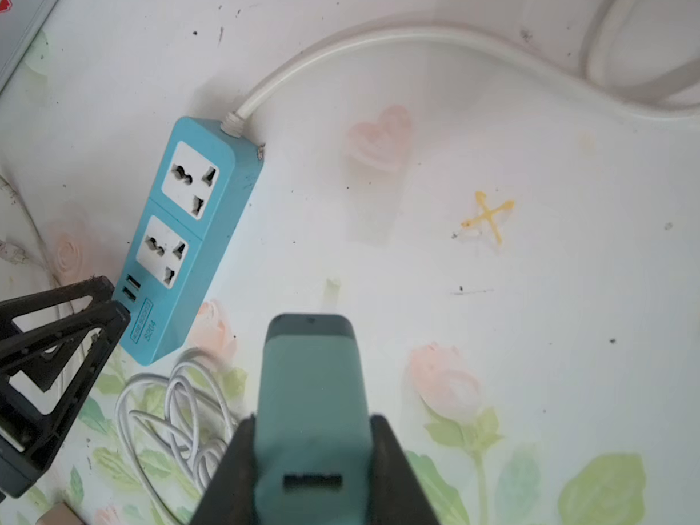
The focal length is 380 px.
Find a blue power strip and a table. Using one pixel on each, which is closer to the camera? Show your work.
Blue power strip: at (188, 237), depth ≈ 24.0 cm
Table: at (546, 331), depth ≈ 19.5 cm
Comparison: 19.5 < 24.0
Closer to the camera: table
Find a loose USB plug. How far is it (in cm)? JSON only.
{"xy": [6, 251], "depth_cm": 36.7}
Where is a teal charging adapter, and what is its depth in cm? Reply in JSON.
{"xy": [311, 377], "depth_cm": 9.5}
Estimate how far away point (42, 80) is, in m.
0.325
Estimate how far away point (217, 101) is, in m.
0.258
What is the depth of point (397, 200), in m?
0.217
